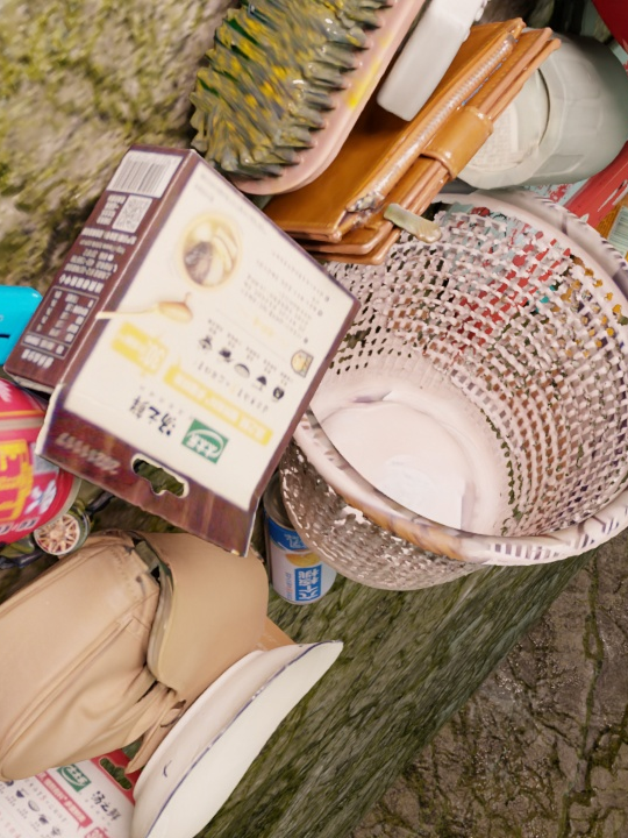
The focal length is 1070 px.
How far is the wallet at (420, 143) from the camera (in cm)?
46.4
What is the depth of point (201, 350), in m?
0.402
